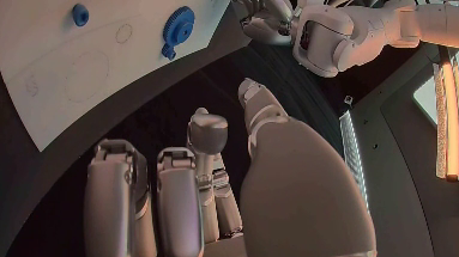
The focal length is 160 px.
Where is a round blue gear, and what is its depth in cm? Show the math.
Pixel: (179, 25)
Edge pixels: (163, 51), (191, 9)
Apparent size = sqrt((191 - 163)^2 + (51 - 9)^2) = 50 px
True size: about 7.3 cm
Distance = focal length * true size / apparent size = 160 * 7.3 / 50 = 23.4 cm
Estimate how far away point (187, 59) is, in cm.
35.9
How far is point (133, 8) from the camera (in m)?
0.132
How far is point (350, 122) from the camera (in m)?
2.270
